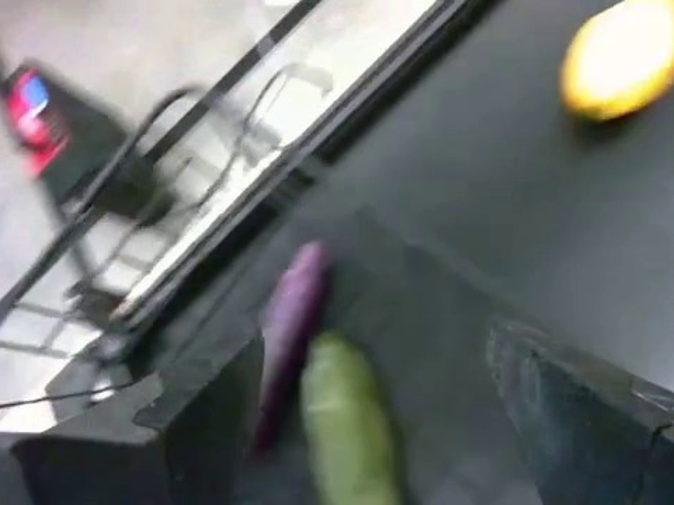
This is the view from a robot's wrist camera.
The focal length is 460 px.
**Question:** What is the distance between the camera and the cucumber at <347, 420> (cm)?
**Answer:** 25.6

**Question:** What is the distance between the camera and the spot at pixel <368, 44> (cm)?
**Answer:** 140.2

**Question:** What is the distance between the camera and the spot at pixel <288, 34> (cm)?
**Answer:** 153.2

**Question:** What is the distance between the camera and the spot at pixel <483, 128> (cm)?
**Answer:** 30.6

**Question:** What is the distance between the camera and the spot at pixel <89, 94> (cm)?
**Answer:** 187.0

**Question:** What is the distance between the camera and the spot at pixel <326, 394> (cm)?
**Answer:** 26.6

